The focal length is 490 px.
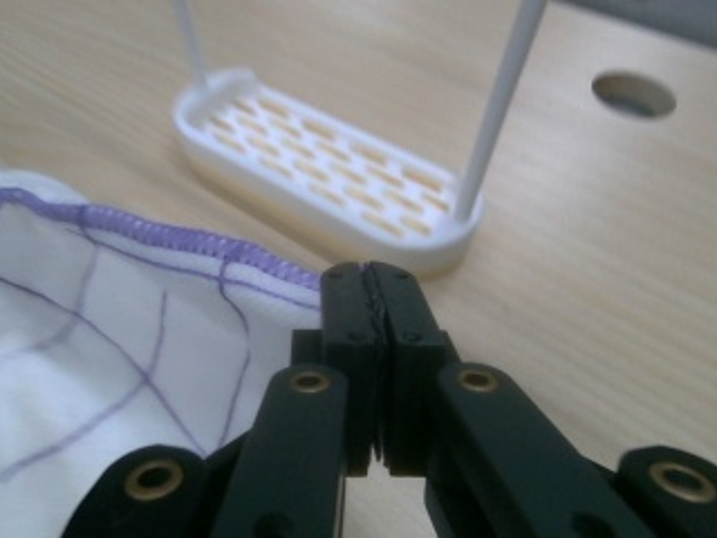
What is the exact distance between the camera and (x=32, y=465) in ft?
0.517

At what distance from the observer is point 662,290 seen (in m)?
0.230

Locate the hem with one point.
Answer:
(182, 238)

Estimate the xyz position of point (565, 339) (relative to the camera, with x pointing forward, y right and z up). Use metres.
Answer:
(0.212, 0.086, -0.030)

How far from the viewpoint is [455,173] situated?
0.242m

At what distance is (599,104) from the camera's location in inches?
12.19

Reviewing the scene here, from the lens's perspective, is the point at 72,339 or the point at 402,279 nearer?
the point at 402,279

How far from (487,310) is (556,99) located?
0.166 meters

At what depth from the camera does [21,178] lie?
243mm

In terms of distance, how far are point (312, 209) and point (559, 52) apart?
0.765ft

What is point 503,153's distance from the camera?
27.7 cm

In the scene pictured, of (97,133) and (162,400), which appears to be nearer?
(162,400)

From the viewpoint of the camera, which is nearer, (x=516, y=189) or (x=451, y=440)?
(x=451, y=440)

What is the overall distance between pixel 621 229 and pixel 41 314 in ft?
0.890

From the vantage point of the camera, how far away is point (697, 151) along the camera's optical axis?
0.289m

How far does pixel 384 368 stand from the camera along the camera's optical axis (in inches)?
3.24

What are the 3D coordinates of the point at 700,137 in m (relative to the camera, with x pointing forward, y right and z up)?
(0.296, 0.196, 0.076)
